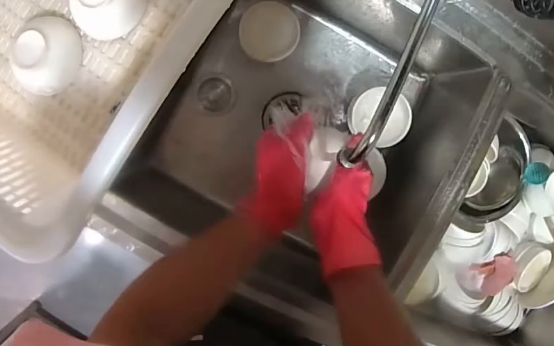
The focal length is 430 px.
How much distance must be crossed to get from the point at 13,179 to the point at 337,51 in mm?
637

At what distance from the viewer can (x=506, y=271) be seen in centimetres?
81.6

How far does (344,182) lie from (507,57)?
357mm

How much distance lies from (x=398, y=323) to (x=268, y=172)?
253 mm

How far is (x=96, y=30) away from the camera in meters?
0.508

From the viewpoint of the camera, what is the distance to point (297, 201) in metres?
0.544

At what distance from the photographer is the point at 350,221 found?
19.24 inches

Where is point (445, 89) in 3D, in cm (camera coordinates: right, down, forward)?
(34.1, -16.5, 80.7)

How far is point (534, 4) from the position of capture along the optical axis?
385 mm

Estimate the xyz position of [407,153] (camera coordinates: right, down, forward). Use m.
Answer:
(0.246, -0.034, 0.777)

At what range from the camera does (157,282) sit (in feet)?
1.264

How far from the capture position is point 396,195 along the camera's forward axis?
0.736m

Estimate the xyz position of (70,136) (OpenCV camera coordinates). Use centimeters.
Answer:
(-29.3, -4.4, 55.5)

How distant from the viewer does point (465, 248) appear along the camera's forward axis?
823 millimetres

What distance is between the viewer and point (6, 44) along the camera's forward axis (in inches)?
20.56
